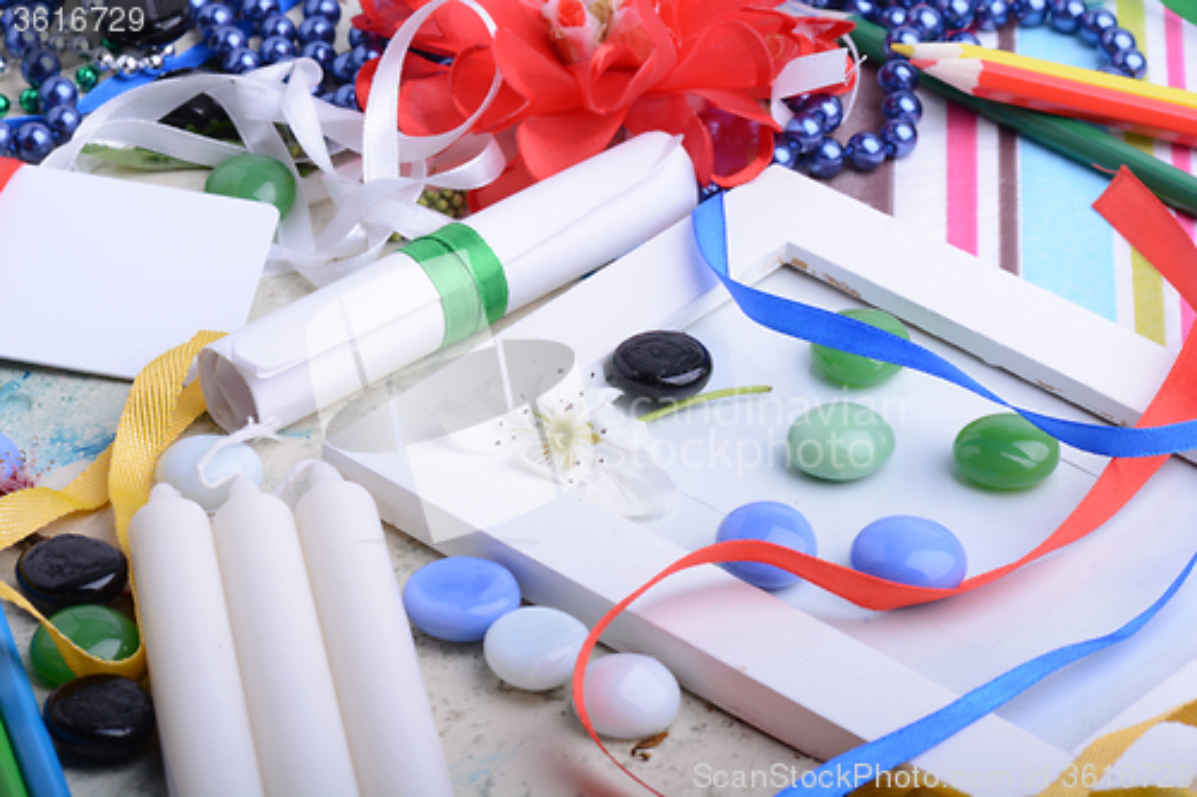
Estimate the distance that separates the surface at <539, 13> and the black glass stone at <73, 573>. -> 16.1 centimetres
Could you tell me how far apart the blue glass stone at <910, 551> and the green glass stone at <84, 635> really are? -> 13.7 centimetres
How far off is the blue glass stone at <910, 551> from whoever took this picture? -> 29.1 centimetres
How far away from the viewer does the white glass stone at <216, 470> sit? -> 31.1 centimetres
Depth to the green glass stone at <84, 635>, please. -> 28.3 centimetres
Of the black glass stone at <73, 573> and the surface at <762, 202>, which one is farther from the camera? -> the surface at <762, 202>
